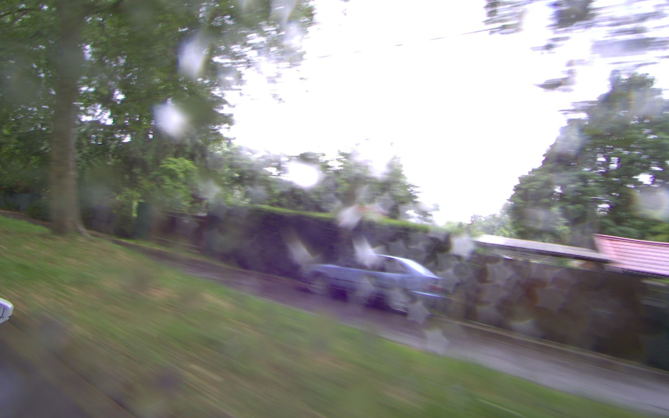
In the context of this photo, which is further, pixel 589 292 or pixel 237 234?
pixel 237 234

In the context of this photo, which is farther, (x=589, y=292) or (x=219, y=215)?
(x=219, y=215)

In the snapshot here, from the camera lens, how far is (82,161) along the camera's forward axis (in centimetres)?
1795

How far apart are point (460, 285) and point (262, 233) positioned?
7478 millimetres

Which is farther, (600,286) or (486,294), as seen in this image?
(486,294)

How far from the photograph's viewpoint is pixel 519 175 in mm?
27990

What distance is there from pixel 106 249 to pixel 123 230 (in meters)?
11.7

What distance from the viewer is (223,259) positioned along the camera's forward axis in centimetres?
1488

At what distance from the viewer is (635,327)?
305 inches

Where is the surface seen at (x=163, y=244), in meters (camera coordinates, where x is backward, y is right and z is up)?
(-17.07, -8.57, -1.23)

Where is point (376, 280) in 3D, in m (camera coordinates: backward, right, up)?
(-9.03, 1.07, -1.57)

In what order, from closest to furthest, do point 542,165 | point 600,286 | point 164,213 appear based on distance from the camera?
point 600,286 → point 164,213 → point 542,165

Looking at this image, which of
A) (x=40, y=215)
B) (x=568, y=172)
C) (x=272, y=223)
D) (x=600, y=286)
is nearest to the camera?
(x=600, y=286)

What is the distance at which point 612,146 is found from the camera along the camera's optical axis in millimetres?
4552

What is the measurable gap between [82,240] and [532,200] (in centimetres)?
2820

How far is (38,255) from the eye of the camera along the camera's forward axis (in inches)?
254

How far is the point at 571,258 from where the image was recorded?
9740 millimetres

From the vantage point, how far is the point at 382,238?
36.2 feet

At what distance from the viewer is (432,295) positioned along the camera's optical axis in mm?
8423

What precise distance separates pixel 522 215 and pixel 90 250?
98.9 ft

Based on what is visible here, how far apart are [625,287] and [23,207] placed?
34.2 meters

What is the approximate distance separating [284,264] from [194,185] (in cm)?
1112

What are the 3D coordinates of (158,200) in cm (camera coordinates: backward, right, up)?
(-1779, -921, 89)
